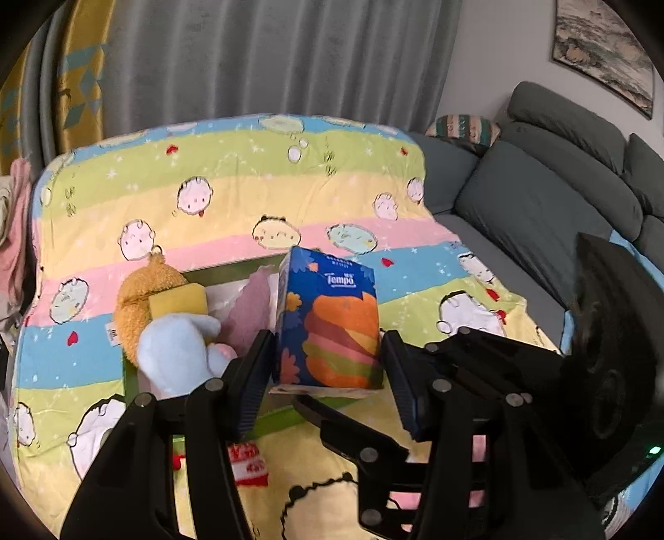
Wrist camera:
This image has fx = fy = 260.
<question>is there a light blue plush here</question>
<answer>yes</answer>
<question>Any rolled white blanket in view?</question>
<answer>no</answer>
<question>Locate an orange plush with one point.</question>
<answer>x=141, y=298</answer>
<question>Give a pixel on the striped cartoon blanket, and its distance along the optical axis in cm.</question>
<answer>x=232, y=199, 45.3 centimetres</answer>
